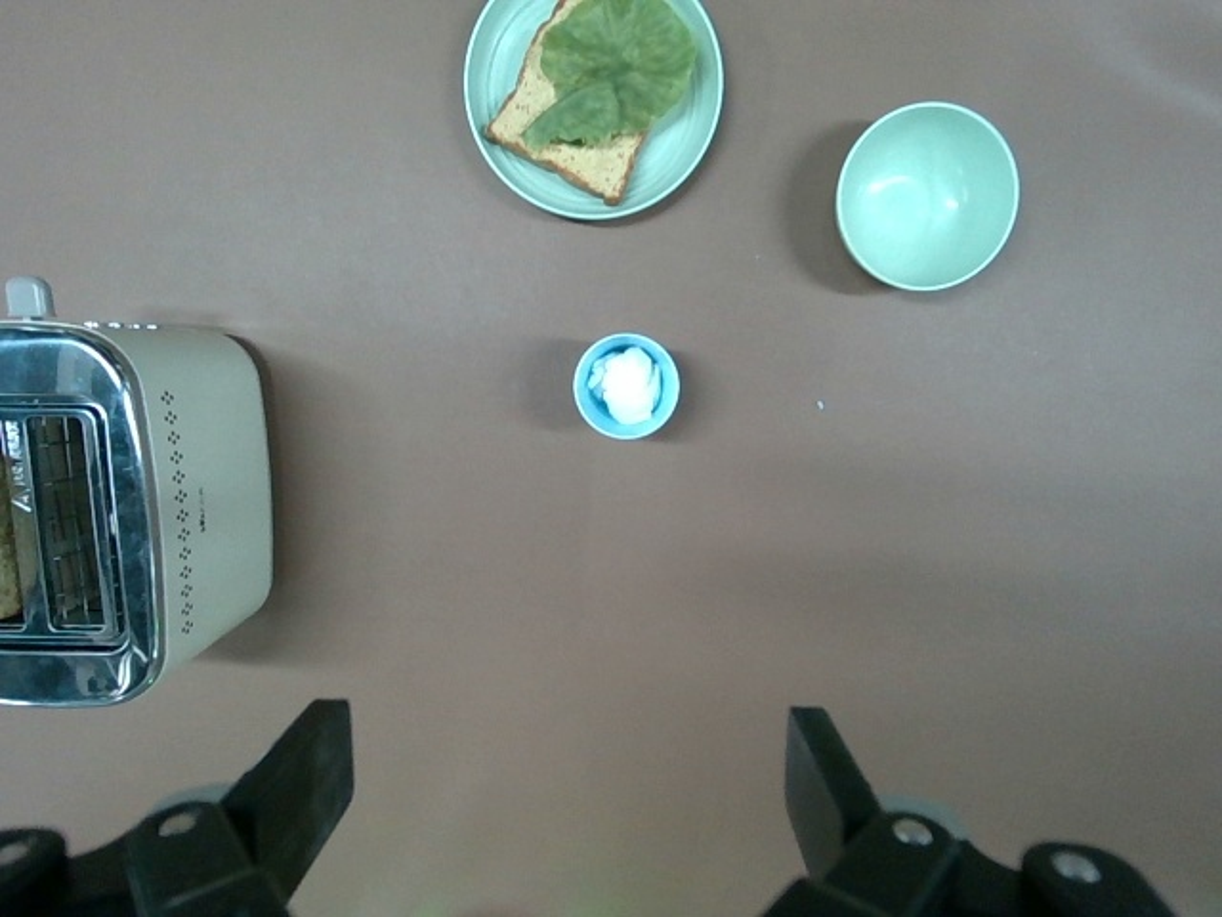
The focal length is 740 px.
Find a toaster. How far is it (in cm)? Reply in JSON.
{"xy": [134, 469], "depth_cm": 45.5}
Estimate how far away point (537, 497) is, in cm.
63.4
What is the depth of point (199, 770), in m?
0.677
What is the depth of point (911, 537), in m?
0.636
